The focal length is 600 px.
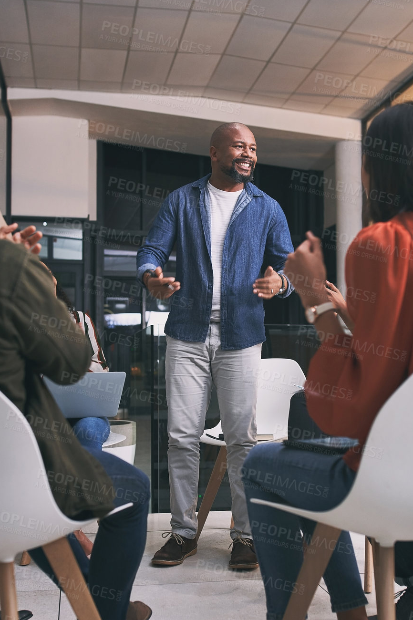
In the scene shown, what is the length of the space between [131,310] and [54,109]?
8.66ft

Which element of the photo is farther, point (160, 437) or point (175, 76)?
point (175, 76)

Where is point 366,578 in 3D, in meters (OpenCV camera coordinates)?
(0.53, 0.89, 1.94)

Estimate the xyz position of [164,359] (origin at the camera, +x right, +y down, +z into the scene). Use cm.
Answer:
(-21, 25, 300)

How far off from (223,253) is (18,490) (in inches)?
60.9

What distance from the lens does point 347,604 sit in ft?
4.09

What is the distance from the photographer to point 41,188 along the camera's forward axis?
284 inches

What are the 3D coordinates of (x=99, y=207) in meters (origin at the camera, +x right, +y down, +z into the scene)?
(-1.44, -1.38, 8.15)

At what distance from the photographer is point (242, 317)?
2340 mm

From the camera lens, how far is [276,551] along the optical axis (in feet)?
4.05

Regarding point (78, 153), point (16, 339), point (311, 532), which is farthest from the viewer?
point (78, 153)

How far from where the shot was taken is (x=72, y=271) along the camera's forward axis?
746 cm

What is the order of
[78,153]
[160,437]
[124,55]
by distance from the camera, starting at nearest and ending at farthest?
[160,437] → [124,55] → [78,153]

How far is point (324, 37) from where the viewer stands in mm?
5872

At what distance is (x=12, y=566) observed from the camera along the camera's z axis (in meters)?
1.07

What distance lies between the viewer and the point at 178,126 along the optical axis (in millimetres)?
7462

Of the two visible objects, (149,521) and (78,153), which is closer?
(149,521)

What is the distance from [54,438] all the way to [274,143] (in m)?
7.28

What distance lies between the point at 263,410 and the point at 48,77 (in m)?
5.30

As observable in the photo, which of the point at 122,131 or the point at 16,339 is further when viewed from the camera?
the point at 122,131

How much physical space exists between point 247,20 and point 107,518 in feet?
17.6

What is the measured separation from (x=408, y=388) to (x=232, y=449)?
1464 millimetres

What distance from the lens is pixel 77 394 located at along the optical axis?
6.66 ft
